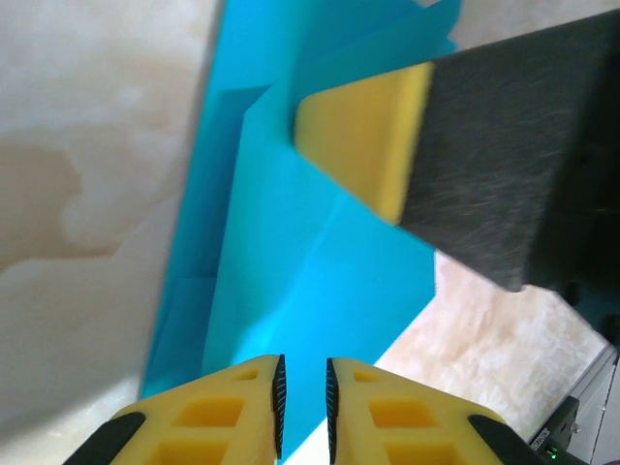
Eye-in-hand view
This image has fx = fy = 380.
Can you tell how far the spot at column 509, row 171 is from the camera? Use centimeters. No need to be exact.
The spot at column 509, row 171 sits about 8 cm away.
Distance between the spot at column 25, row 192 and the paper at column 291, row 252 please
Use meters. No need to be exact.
They're about 0.07 m apart.
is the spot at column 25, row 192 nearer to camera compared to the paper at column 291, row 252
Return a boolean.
True
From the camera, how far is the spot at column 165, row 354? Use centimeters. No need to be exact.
10 cm or so.
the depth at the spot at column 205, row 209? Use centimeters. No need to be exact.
About 10 cm from the camera.
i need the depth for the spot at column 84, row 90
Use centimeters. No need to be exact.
Close to 8 cm.
